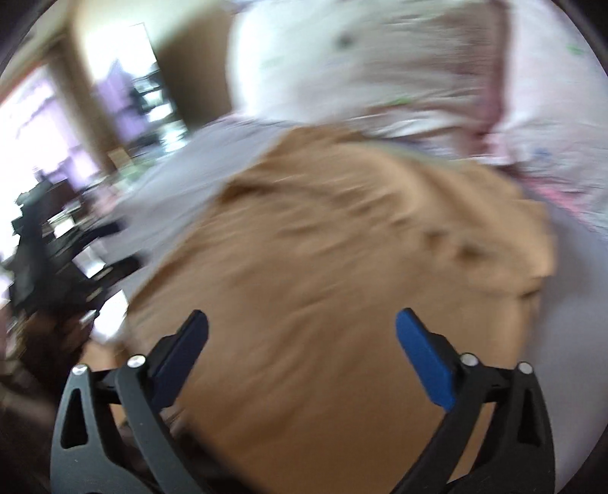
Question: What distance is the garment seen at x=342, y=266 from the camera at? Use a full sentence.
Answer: Seen from the camera, the garment seen at x=342, y=266 lies at a depth of 18.3 cm.

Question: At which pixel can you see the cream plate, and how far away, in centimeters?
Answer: I can't tell, because I don't see any cream plate.

